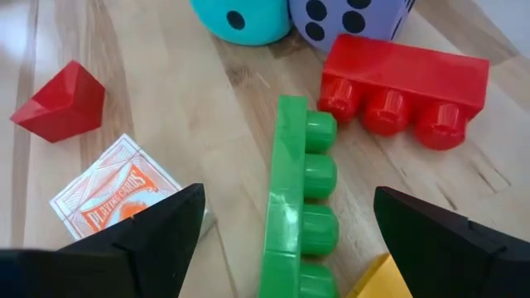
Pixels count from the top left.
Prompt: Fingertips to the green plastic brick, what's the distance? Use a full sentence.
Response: The distance from the fingertips to the green plastic brick is 39 millimeters.

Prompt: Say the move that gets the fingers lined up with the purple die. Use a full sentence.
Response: You point straight at the purple die after moving 33 millimeters to the right and 77 millimeters up.

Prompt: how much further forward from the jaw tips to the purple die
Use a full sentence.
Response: Measured along the approach axis, the fingertips are short of the purple die by 121 millimeters.

